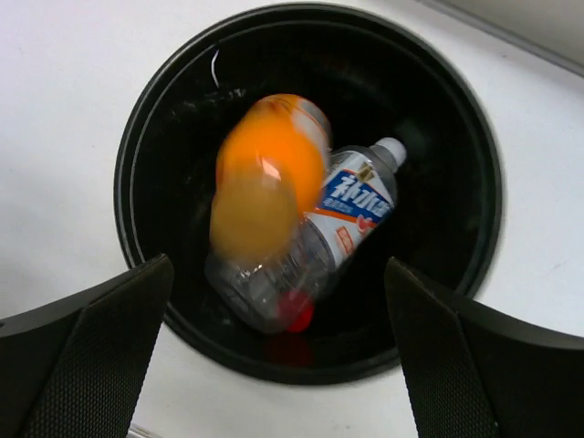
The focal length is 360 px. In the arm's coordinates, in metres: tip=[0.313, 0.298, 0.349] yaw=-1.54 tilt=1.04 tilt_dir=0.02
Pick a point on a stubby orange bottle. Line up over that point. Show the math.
Stubby orange bottle: pixel (270, 201)
Going straight down, the gripper lands at: (280, 270)
Error right in the picture: about -0.006 m
Error up in the picture: about 0.040 m
Picture right, in the arm's axes = (cos(yaw), sin(yaw)) = (cos(-1.54), sin(-1.54)) = (0.031, -1.000)
Picture up, in the arm's axes = (-sin(yaw), cos(yaw)) = (1.000, 0.031)
Move = error right * picture right + error up * picture up = -0.006 * (0.031, -1.000) + 0.040 * (1.000, 0.031) = (0.040, 0.007) m
New position = tip + move = (0.313, 0.298) + (0.040, 0.007) = (0.353, 0.305) m
Distance to move = sqrt(0.040^2 + 0.007^2) = 0.041 m
Lined up before moving (within 0.02 m)? 0.041 >= 0.02, so no
